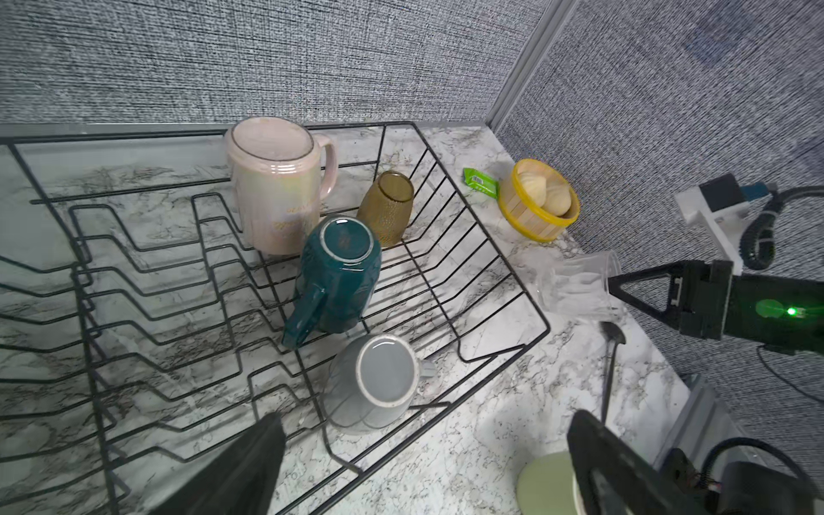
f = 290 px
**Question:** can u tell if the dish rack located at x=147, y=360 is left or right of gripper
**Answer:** left

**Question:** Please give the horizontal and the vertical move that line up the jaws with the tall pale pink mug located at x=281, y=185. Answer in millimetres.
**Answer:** left: 131; up: 27

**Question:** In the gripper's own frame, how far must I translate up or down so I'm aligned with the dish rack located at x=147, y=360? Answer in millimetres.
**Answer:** down: 109

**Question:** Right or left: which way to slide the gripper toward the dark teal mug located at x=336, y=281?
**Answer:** left

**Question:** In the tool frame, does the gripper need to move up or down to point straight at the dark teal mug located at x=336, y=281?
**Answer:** down

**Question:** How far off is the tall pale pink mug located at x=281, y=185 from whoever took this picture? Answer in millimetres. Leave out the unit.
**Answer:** 270

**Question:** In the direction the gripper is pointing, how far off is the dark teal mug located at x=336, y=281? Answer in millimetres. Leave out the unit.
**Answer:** 153

